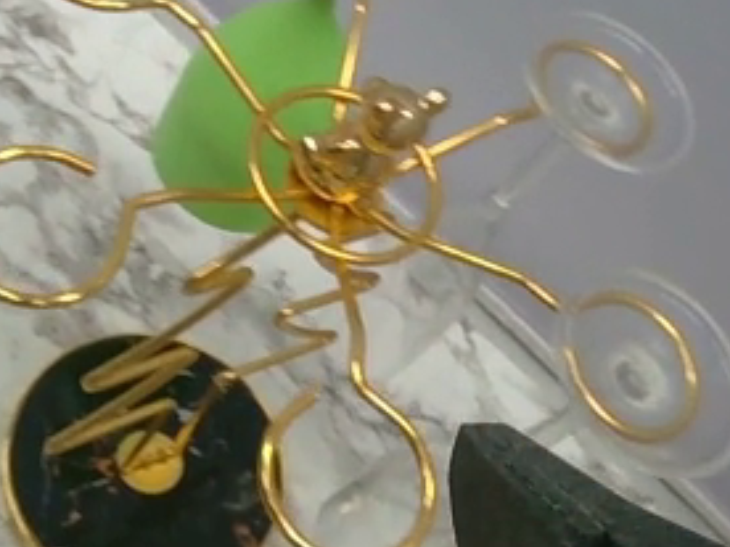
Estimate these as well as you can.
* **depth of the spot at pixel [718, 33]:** 552 mm
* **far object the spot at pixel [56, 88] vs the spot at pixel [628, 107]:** the spot at pixel [56, 88]
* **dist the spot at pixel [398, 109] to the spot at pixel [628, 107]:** 125 mm
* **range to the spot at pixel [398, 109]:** 303 mm
